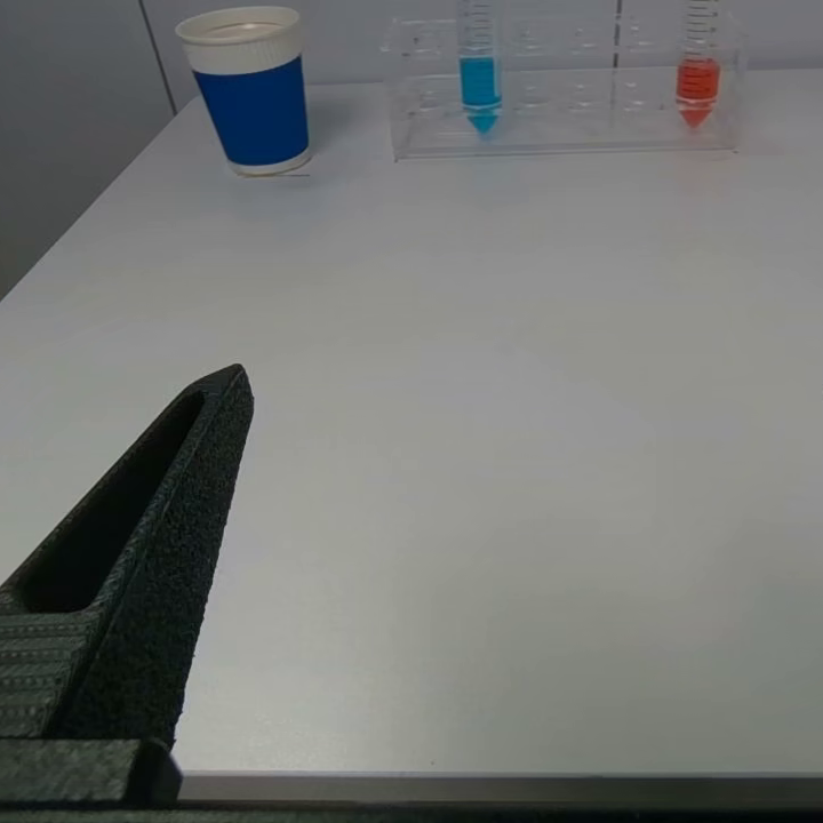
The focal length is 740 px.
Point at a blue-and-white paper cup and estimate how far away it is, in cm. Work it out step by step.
Location: (241, 41)
Opposite edges: (203, 95), (304, 86)
Apparent size = √((304 − 203)² + (95 − 86)²) = 101 px
Actual size ≈ 6.5 cm
Depth = focal length × actual size / apparent size = 740 × 6.5 / 101 = 47.6 cm
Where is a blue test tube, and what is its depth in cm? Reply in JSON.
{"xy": [479, 66], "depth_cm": 49.4}
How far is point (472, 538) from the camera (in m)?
0.264
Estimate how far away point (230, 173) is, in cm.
52.2
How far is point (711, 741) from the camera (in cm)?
20.6
